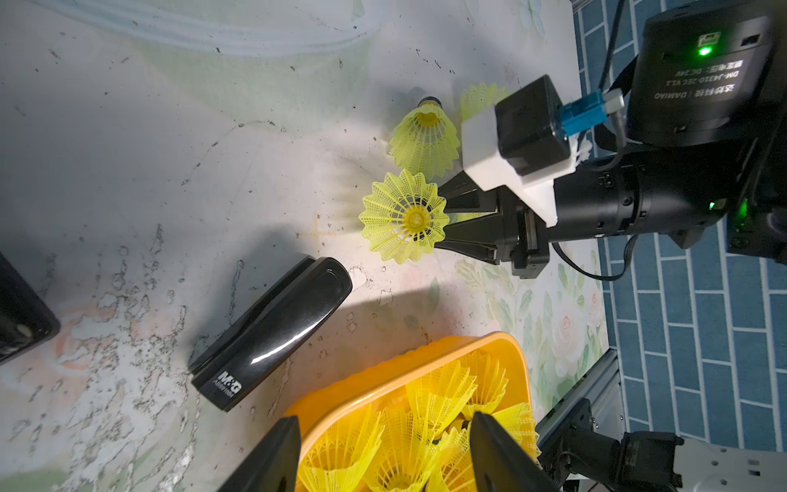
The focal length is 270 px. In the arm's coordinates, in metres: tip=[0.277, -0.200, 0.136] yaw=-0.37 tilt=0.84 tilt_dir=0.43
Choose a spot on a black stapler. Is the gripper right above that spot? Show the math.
Black stapler: pixel (273, 328)
Going straight down, the gripper lands at: (276, 352)
Gap right in the image ~ -0.013 m
Gap up in the image ~ 0.021 m
Image right, in the arm's axes = (cos(yaw), sin(yaw)) = (cos(-0.37), sin(-0.37)) = (0.932, -0.362)
Image up, in the arm's axes = (-sin(yaw), cos(yaw)) = (0.362, 0.932)
Move = gap right * image right + gap up * image up = -0.013 * (0.932, -0.362) + 0.021 * (0.362, 0.932) = (-0.005, 0.024) m
New position = tip + move = (0.277, -0.200) + (-0.005, 0.024) = (0.272, -0.176) m
Length of the move = sqrt((-0.005)**2 + 0.024**2) = 0.025 m
Lined up (within 0.02 m)? 0.025 >= 0.02, so no
